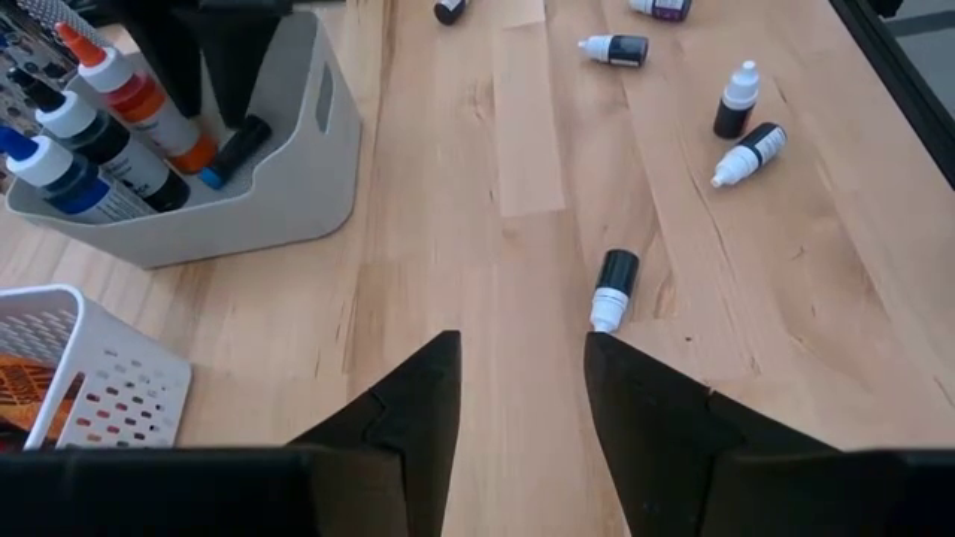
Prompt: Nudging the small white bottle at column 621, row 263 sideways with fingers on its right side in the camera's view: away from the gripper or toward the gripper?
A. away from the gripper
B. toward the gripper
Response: B

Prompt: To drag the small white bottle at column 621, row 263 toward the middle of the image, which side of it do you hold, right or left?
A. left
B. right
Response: A

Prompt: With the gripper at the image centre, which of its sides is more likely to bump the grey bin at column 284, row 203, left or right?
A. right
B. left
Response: B

